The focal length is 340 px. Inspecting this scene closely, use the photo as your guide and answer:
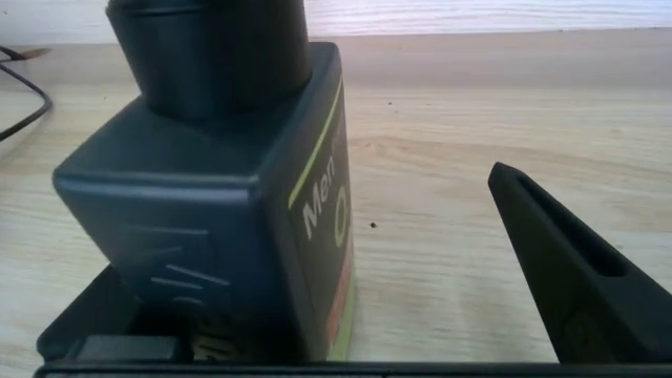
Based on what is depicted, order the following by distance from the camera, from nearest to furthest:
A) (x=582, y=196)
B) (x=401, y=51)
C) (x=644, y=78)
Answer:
(x=582, y=196) → (x=644, y=78) → (x=401, y=51)

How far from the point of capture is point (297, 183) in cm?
5.6

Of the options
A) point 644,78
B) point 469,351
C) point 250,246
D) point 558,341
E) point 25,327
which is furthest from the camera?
point 644,78

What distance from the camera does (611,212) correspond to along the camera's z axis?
0.163m

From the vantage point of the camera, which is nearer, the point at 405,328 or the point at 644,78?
the point at 405,328

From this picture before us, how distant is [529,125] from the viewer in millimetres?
223

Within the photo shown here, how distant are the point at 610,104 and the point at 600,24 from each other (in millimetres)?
157

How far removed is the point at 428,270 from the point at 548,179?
0.303ft

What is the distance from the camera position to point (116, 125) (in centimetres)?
5.9

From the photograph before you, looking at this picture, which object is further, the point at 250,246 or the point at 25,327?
the point at 25,327

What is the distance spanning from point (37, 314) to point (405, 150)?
7.90 inches

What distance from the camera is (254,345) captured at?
2.65 inches

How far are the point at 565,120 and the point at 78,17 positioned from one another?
0.563 meters

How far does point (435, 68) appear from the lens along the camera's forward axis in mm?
298

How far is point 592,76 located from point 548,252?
253mm

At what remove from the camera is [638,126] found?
211mm

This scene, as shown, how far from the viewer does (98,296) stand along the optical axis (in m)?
0.070

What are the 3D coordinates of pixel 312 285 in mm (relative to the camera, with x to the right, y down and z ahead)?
(-4, 19, 67)

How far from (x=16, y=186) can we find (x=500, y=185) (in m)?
0.287

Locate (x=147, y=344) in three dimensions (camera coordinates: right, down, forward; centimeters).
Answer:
(-3.3, 2.7, 6.0)

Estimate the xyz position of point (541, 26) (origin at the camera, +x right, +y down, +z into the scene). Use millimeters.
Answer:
(207, -163, 341)

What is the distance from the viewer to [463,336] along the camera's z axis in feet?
0.413

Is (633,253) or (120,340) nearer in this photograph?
(120,340)
